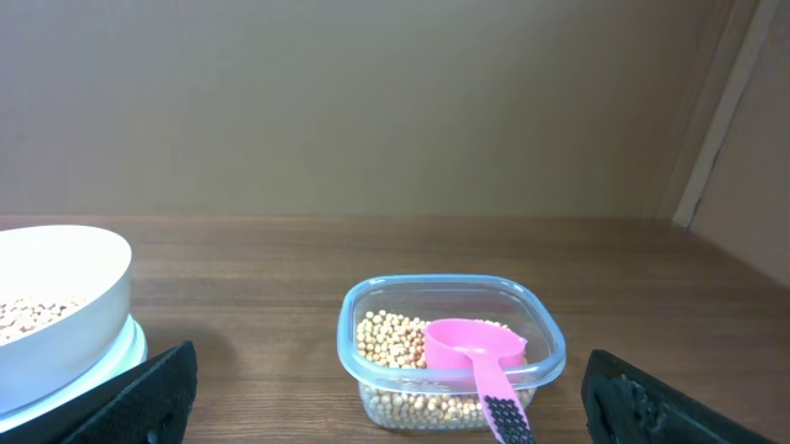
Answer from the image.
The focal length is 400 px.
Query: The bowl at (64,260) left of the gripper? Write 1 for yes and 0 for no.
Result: 1
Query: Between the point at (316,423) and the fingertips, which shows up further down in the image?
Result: the point at (316,423)
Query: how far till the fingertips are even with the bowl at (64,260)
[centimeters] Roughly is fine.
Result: 22 cm
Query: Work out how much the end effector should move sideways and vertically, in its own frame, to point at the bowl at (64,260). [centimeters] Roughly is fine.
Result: 28 cm left, then 10 cm down
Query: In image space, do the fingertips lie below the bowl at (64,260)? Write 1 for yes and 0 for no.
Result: 1
